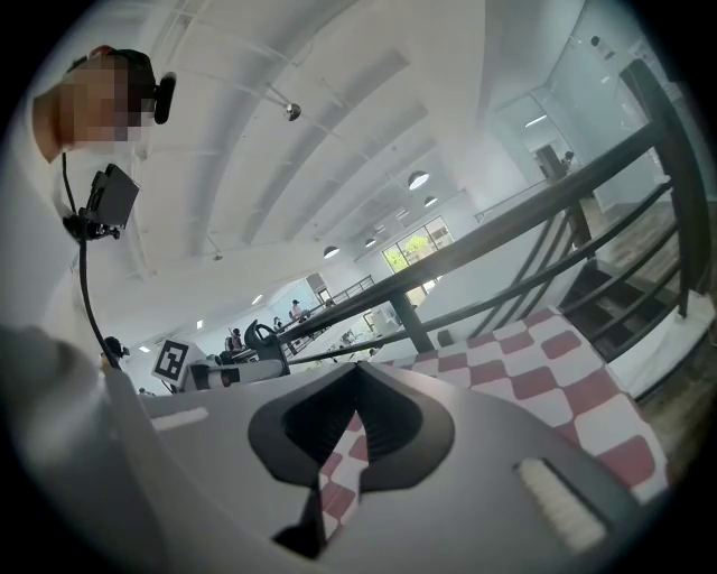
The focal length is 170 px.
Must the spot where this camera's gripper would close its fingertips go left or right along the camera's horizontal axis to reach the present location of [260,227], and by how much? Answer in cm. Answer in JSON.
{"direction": "left", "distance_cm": 267.0}

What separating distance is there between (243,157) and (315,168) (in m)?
1.62

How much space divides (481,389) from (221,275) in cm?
557.1

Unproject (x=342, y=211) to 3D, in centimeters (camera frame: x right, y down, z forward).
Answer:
(-54.4, -234.3, 533.9)

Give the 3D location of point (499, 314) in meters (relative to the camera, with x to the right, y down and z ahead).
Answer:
(1.569, 0.361, 1.562)

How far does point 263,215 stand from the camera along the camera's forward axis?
12.824 feet

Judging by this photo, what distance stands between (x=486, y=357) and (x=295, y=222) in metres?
5.39

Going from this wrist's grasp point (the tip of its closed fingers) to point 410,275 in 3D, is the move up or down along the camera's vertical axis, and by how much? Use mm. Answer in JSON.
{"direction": "up", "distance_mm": 78}

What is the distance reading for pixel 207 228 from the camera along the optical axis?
2.91m

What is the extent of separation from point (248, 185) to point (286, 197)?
3.381 feet

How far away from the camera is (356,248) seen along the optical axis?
6.48 m

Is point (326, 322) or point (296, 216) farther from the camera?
point (296, 216)

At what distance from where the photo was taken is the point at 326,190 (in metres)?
4.24

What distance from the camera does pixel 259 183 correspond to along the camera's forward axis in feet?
9.92

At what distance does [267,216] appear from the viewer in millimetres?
3951

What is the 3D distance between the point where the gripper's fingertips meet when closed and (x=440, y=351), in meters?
0.55

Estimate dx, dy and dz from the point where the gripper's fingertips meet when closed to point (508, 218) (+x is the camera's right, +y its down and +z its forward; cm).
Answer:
(46.4, -25.0, 29.5)

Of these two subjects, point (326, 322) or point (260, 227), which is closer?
point (326, 322)

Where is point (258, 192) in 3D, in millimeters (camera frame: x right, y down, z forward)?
(-2257, -2022, 3221)

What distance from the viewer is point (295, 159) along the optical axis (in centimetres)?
302.1

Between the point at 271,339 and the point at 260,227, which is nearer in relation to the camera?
the point at 271,339

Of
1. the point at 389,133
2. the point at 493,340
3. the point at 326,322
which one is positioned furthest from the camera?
the point at 389,133

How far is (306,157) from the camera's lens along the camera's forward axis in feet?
9.71

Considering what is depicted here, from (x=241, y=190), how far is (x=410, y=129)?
13.448 ft

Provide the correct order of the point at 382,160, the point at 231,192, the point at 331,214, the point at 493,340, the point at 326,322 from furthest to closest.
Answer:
the point at 331,214 → the point at 382,160 → the point at 231,192 → the point at 326,322 → the point at 493,340

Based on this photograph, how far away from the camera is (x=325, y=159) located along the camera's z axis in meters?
3.28

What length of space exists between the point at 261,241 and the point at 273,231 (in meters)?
0.54
